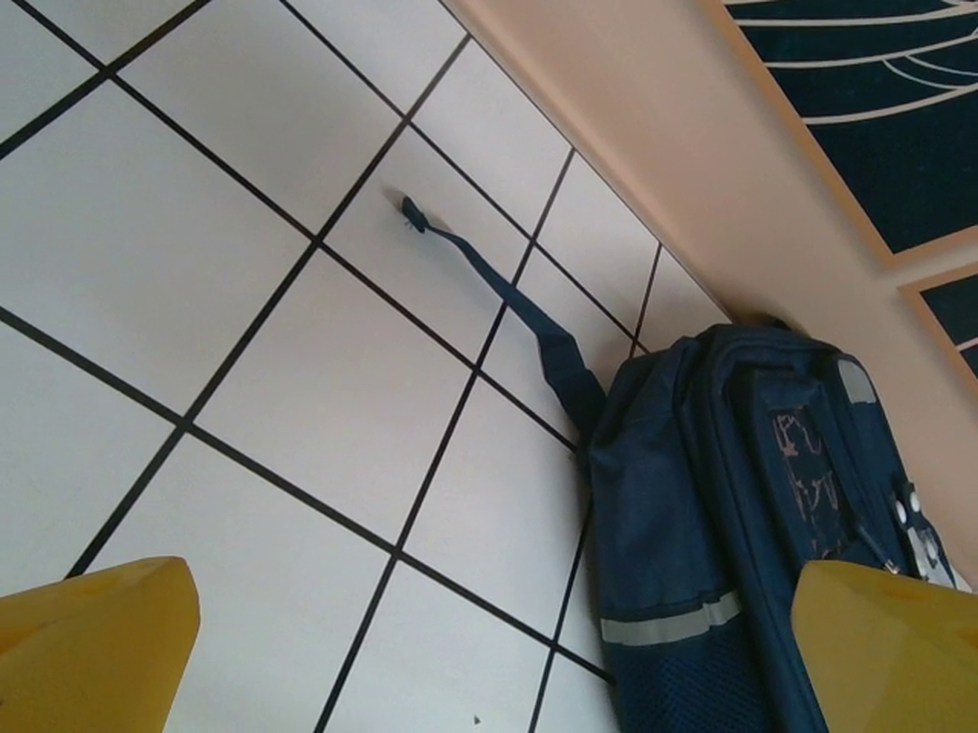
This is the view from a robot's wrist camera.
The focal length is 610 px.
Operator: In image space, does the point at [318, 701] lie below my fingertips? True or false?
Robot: True.
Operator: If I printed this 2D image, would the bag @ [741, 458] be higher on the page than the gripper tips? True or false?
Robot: True.
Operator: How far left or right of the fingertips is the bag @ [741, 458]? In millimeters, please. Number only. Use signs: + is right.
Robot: 121
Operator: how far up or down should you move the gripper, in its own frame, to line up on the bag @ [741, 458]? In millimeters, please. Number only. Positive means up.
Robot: -95
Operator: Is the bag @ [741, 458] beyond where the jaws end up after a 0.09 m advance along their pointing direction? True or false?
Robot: True.
